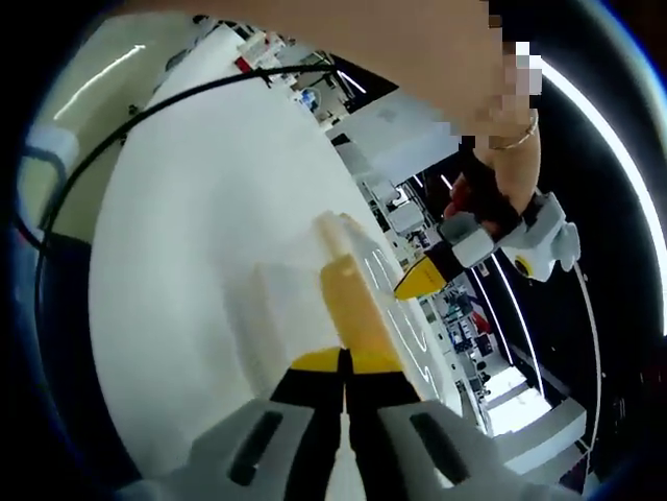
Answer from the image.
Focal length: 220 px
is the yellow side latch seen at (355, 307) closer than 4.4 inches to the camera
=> no
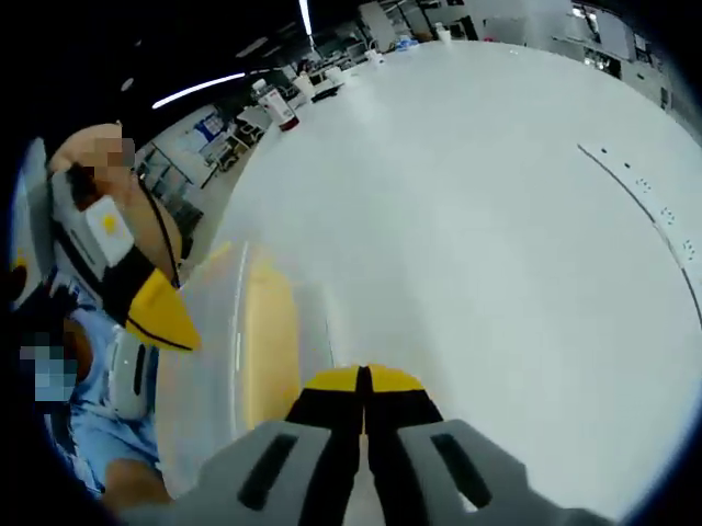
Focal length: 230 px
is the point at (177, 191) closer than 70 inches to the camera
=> no
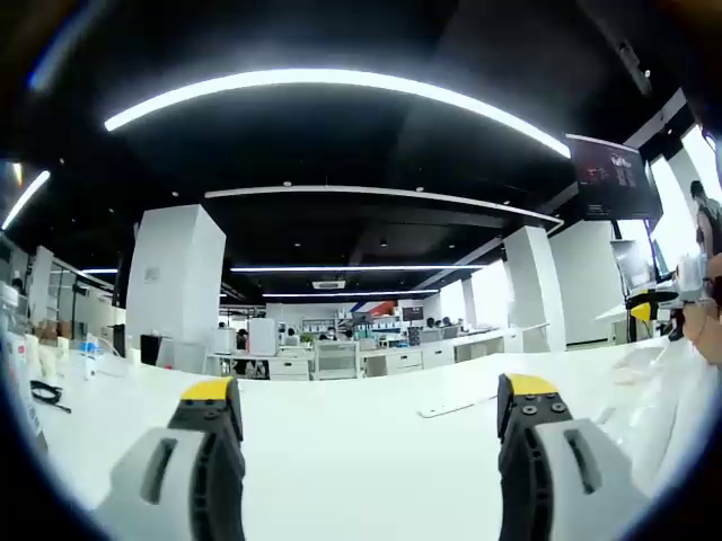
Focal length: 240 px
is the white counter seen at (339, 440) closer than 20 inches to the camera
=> yes
